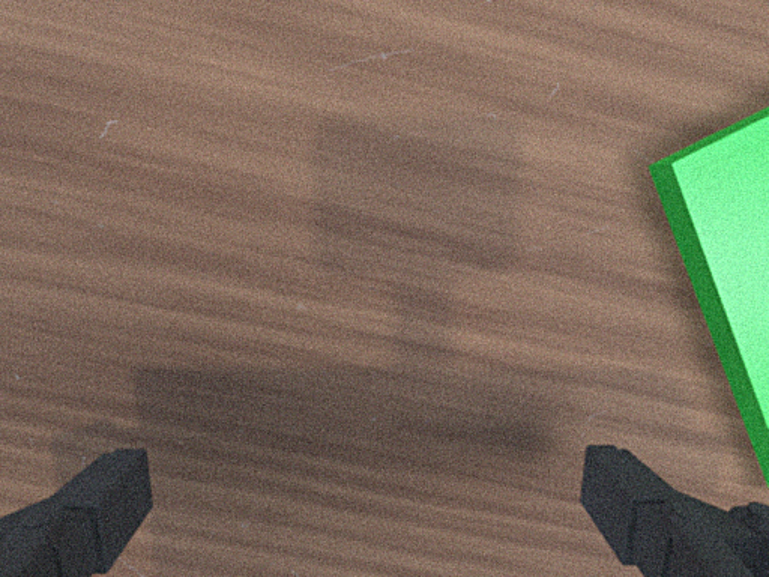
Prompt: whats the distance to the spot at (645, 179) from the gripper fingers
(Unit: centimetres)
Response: 10.3 cm

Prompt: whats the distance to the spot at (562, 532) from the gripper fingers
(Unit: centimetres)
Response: 6.8 cm

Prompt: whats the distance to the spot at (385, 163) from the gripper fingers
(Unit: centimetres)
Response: 7.9 cm

